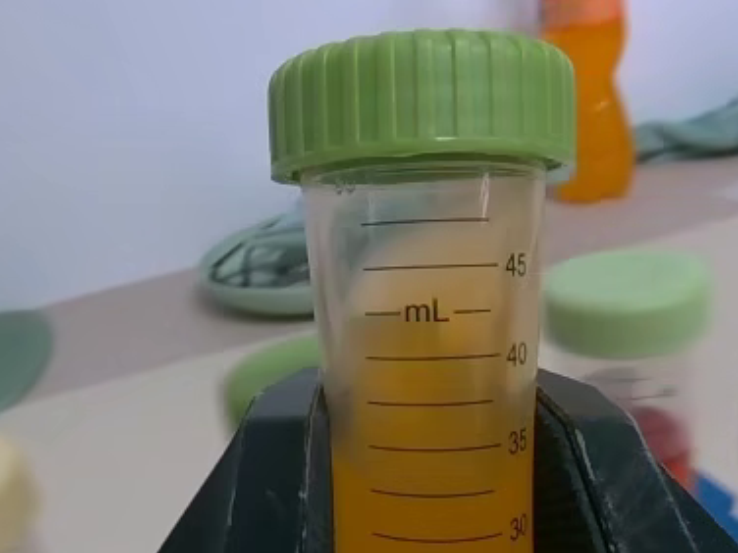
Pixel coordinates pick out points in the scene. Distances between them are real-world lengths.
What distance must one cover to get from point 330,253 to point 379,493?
0.088ft

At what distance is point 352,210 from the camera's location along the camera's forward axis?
82 mm

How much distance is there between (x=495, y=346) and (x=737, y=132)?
25.67 inches

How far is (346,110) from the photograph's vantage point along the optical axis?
76mm

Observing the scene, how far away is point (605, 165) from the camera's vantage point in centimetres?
60.0

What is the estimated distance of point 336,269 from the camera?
85mm

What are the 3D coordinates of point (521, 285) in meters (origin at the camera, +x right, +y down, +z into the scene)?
(0.016, 0.001, 0.084)

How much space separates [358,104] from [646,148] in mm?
658

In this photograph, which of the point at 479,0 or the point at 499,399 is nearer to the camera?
the point at 499,399

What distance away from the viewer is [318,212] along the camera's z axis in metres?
0.09

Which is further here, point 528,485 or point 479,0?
point 479,0

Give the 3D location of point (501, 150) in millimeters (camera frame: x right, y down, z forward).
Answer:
(13, -12, 77)

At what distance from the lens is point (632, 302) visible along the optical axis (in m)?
0.15

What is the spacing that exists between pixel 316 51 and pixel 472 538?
5.3 centimetres

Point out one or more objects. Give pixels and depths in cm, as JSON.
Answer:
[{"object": "yellow tube", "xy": [432, 501], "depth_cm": 8.2}]

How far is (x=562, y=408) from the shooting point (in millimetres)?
84

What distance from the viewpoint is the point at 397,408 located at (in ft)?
0.27

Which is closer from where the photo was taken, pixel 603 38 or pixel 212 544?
pixel 212 544
